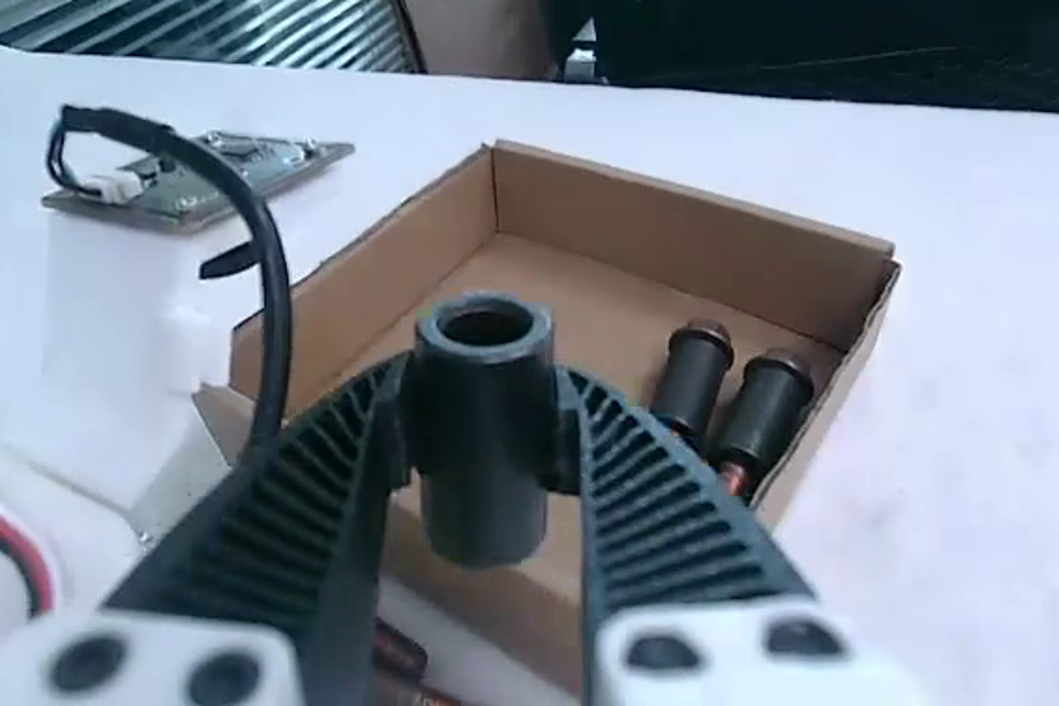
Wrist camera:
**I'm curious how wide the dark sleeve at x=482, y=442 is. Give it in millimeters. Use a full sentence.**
Width-wise, the dark sleeve at x=482, y=442 comes in at 23 mm.

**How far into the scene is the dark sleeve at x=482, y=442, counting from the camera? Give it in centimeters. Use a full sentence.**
The dark sleeve at x=482, y=442 sits 11.7 cm from the camera.

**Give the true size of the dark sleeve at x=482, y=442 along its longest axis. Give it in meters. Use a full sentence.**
Along its longest axis, the dark sleeve at x=482, y=442 measures 0.041 m.

